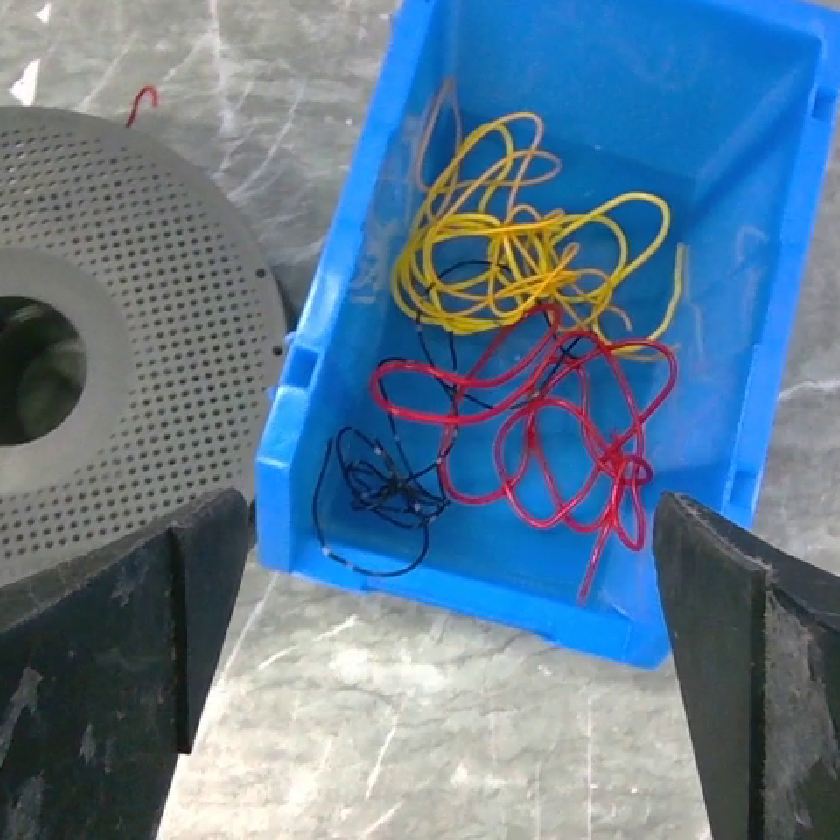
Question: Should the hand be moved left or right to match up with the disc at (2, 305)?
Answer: Left

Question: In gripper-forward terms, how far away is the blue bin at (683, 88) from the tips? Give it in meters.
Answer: 0.216 m

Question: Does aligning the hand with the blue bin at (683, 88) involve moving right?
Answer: Yes

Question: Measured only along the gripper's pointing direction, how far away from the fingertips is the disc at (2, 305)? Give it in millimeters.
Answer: 127 mm

